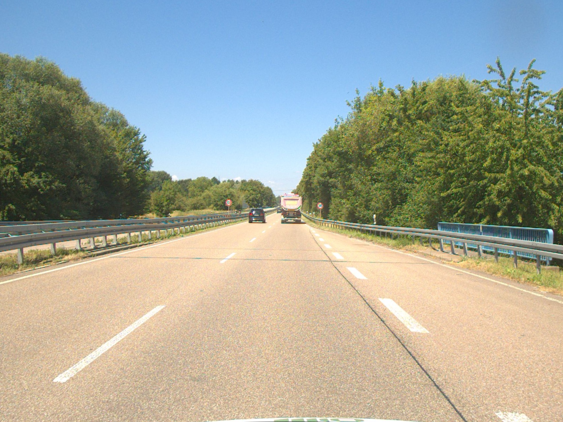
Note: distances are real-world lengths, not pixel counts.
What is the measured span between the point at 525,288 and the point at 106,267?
34.2ft

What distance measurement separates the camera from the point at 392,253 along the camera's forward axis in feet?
74.7

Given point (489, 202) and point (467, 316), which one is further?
point (489, 202)

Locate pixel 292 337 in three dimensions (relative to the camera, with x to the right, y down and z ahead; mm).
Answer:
(143, 1486, 7027)

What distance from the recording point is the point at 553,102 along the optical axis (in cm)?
2569

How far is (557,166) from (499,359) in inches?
857

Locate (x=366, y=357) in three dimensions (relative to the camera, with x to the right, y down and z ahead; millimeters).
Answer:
(894, 1472, 5968)

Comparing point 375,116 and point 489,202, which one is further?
point 375,116

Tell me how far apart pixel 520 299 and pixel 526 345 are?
4.23 meters

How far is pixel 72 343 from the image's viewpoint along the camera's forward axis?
21.6 ft

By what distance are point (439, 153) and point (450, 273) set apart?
13047mm

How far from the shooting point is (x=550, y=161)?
24.6 meters

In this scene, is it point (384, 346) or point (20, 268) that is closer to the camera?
point (384, 346)

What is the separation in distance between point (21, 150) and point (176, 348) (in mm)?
50783

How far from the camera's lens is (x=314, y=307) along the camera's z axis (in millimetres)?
9268

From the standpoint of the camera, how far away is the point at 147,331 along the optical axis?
24.0 ft

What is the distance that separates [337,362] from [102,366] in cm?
236

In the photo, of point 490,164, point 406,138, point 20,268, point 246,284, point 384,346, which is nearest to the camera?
point 384,346

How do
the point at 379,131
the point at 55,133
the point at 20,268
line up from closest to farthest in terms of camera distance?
the point at 20,268 → the point at 379,131 → the point at 55,133

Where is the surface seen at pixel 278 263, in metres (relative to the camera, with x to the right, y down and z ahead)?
(-0.10, 1.53, 17.27)

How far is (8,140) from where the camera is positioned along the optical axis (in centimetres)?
4990

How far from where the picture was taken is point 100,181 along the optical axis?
6982 centimetres

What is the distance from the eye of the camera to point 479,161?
26.5 metres
